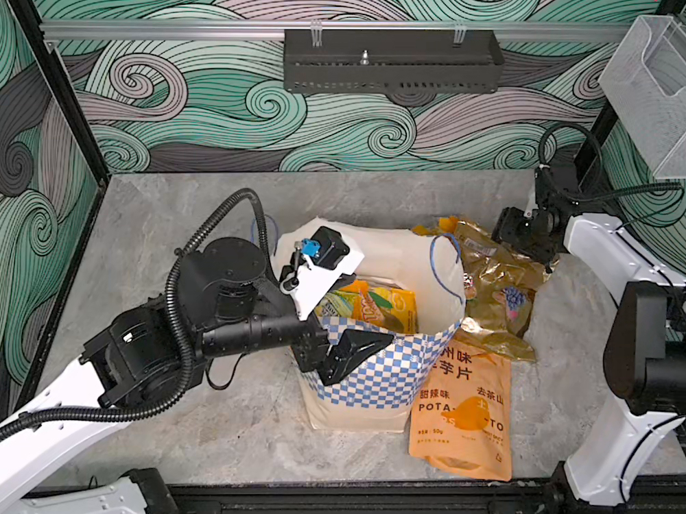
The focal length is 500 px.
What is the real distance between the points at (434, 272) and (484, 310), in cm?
30.9
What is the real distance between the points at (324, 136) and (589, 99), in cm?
61.0
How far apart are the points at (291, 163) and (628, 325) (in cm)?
88.2
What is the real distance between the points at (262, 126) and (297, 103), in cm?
10.2
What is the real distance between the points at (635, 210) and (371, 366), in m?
0.74
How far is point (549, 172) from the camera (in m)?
0.78
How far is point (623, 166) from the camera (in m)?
1.12
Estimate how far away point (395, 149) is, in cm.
124.7
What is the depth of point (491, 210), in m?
1.18
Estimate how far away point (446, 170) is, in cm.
127.4
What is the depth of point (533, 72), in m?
1.08
